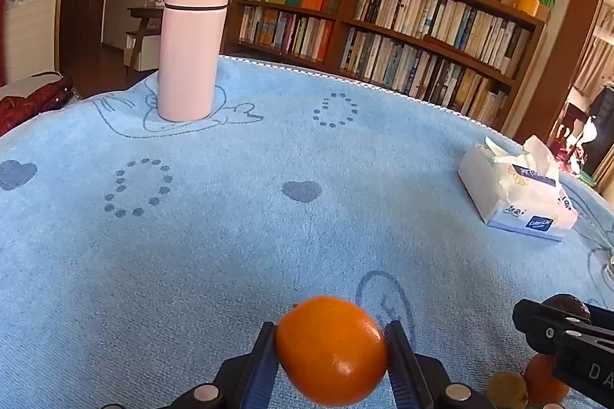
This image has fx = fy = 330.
(1) Planning a pinch grasp: is the orange at (330, 347) narrower than the 8 cm finger gap? Write 1 for yes and 0 for no.
Solution: 1
(2) What is the depth value of the tissue pack? Report lengths in centimeters.
Solution: 27.6
